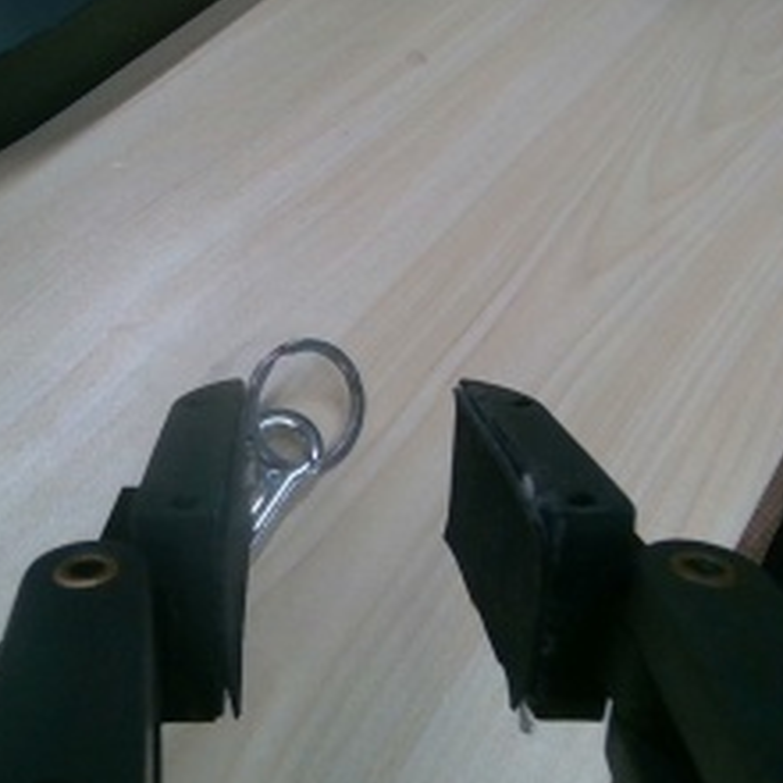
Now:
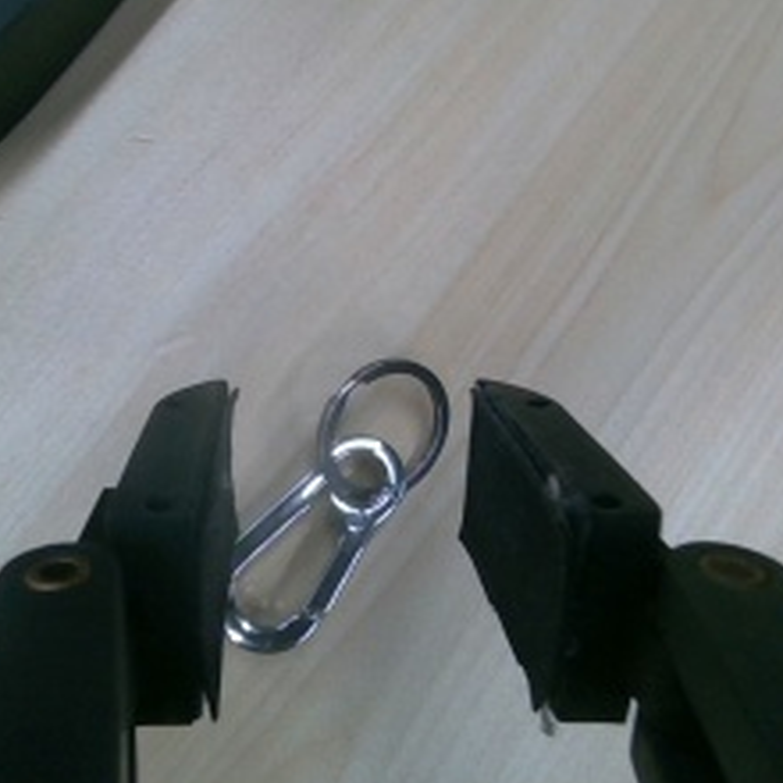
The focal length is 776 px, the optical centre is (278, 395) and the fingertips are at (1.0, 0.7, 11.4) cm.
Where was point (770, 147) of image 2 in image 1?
[630, 244]
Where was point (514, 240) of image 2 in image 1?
[424, 282]
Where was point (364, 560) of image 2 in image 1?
[282, 529]
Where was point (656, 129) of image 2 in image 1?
[539, 219]
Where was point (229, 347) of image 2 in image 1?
[175, 331]
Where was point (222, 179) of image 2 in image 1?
[181, 205]
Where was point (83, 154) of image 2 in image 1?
[66, 172]
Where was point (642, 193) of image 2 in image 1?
[529, 263]
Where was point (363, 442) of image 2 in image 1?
[288, 418]
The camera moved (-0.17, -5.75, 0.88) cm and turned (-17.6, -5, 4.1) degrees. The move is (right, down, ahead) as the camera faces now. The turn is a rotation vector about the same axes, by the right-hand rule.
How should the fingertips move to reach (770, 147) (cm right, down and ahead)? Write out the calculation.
Same point in image 1: (630, 244)
Lens distortion: small
With the camera's turn undone = (630, 244) rotated by (17.6, 5, -4.1) degrees = (744, -77)
Disparity in y = -77 − 147 = -224 px
Pixels from centre = -77 − 395 = -472 px
Depth = (focal length × move down − pixels from centre × move ahead) ÷ disparity = (776 × (-5.75) − (-472) × 0.88) ÷ (-224) = (-4462 − (-415.36)) ÷ (-224) = -4046.64 ÷ (-224) = 18.1 cm
Right of the camera ≈ 11.7 cm
Down from the camera ≈ -5.8 cm
From the fingertips = (right, down, depth) − fingertips = (11.7, -5.8, 18.1) − (1.0, 0.7, 11.4) = (10.7, -6.5, 6.7) cm
Between the fingers? no
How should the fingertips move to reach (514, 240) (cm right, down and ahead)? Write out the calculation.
Same point in image 1: (424, 282)
Lens distortion: small
With the camera's turn undone = (424, 282) rotated by (17.6, 5, -4.1) degrees = (496, -2)
Disparity in y = -2 − 240 = -242 px
Pixels from centre = -2 − 395 = -397 px
Depth = (focal length × move down − pixels from centre × move ahead) ÷ disparity = (776 × (-5.75) − (-397) × 0.88) ÷ (-242) = (-4462 − (-349.36)) ÷ (-242) = -4112.64 ÷ (-242) = 17.0 cm
Right of the camera = (x − centre x) × depth ÷ focal length = (514 − 278) × 17.0 ÷ 776 = 5.2 cm
Down from the camera = (y − centre y) × depth ÷ focal length = (240 − 395) × 17.0 ÷ 776 = -3.4 cm
From the fingertips = (right, down, depth) − fingertips = (5.2, -3.4, 17.0) − (1.0, 0.7, 11.4) = (4.2, -4.1, 5.6) cm
Between the fingers? no
